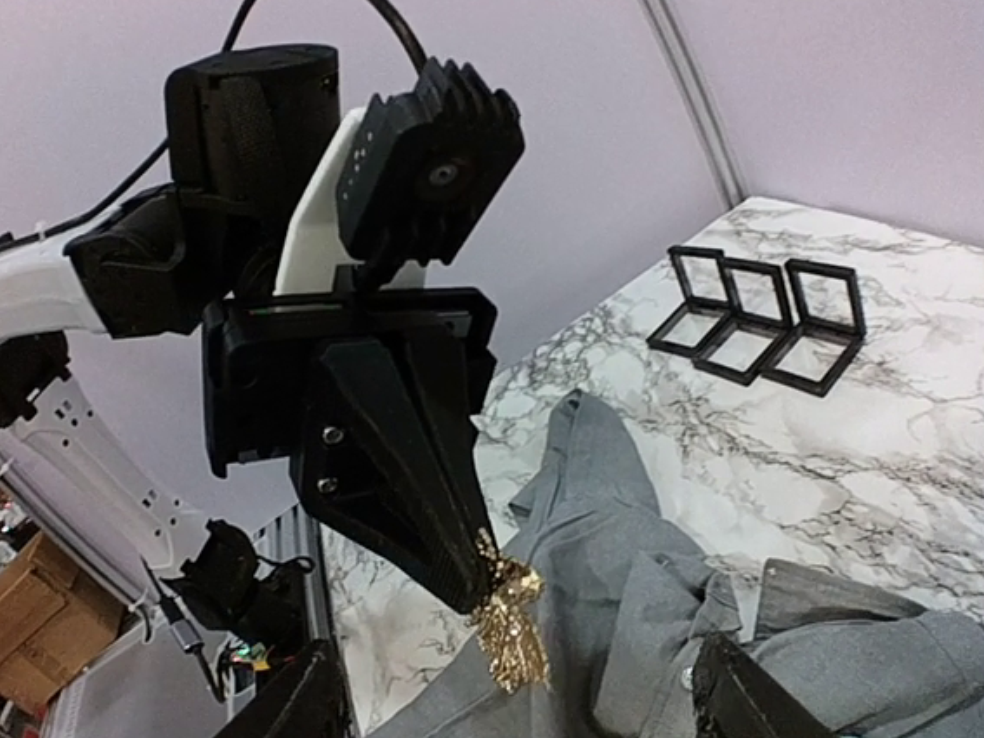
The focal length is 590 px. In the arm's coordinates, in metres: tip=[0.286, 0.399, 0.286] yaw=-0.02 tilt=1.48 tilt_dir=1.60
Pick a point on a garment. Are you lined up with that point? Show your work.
Garment: pixel (913, 679)
Where the gripper would land if it went straight down: below the picture
Error right in the picture ≈ 0.099 m
Error up in the picture ≈ 0.047 m
Picture right, in the arm's axes = (cos(yaw), sin(yaw)) = (cos(-0.02), sin(-0.02)) = (1.000, -0.020)
Picture up, in the arm's axes = (-sin(yaw), cos(yaw)) = (0.020, 1.000)
Move = error right × picture right + error up × picture up = 0.099 × (1.000, -0.020) + 0.047 × (0.020, 1.000) = (0.100, 0.045) m
Target = tip + move = (0.286, 0.399) + (0.100, 0.045) = (0.386, 0.444) m
Distance to move = √(0.100² + 0.045²) = 0.110 m
Lined up (within 0.02 m)? 0.110 ≥ 0.02, so no
